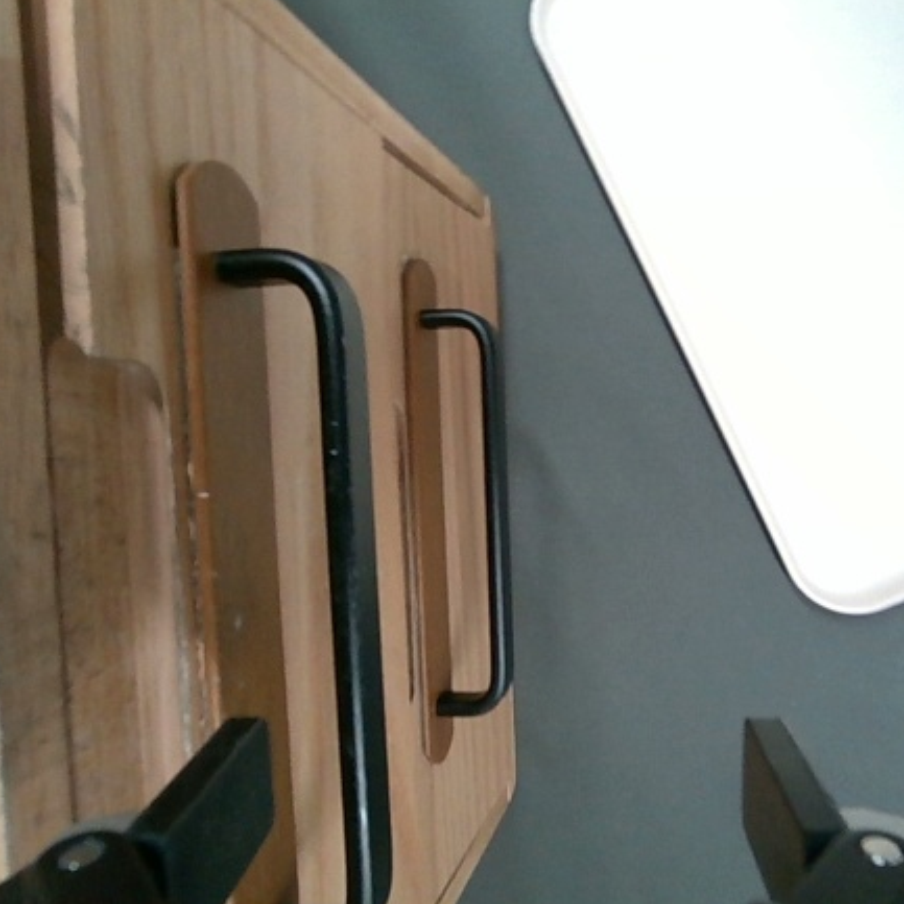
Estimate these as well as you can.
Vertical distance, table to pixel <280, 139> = 24 centimeters.
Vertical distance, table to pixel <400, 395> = 16 centimeters.
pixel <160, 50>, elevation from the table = 29 centimeters.
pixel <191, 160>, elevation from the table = 28 centimeters.
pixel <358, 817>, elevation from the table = 27 centimeters.
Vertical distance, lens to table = 44 centimeters.
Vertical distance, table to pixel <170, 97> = 28 centimeters.
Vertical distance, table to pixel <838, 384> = 0 centimeters.
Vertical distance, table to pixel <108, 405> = 31 centimeters.
